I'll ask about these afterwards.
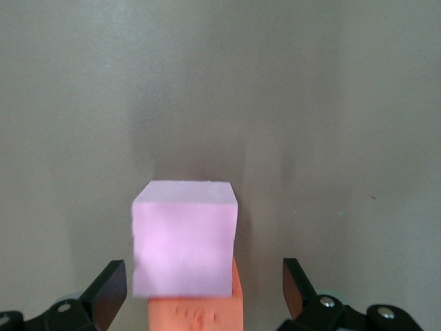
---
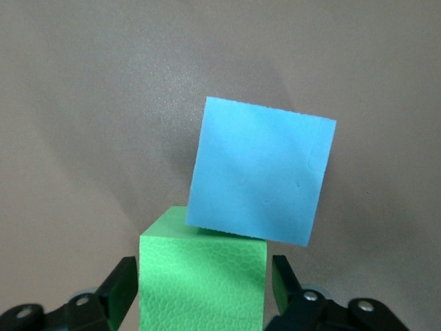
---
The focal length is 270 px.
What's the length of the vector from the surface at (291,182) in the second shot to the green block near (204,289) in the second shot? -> 6.5 centimeters.
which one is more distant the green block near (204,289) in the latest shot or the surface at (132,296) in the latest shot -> The surface at (132,296) in the latest shot.
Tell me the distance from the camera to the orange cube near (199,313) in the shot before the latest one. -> 16.2 centimeters.
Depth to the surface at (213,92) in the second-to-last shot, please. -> 20.4 centimeters.
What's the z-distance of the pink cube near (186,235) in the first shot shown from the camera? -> 14.9 centimeters.
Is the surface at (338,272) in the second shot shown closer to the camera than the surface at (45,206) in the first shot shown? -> Yes.
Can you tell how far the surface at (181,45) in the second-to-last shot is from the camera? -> 19.7 centimeters.
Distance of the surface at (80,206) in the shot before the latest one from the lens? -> 21.1 centimeters.
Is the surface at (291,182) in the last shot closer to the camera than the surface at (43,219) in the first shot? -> Yes.
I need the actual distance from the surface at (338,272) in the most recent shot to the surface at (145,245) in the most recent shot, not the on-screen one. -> 13.2 centimeters.
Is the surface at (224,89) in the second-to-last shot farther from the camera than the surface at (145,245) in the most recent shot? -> Yes.
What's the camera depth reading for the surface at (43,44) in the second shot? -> 18.1 centimeters.
